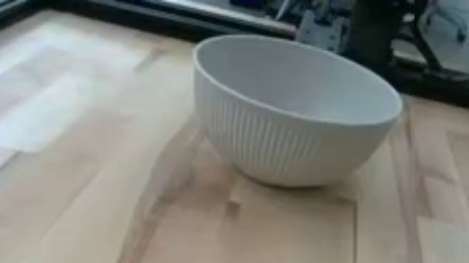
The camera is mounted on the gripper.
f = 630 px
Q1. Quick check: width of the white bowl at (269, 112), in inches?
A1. 4.9 in.

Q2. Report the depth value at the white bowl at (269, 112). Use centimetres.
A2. 37.7 cm.

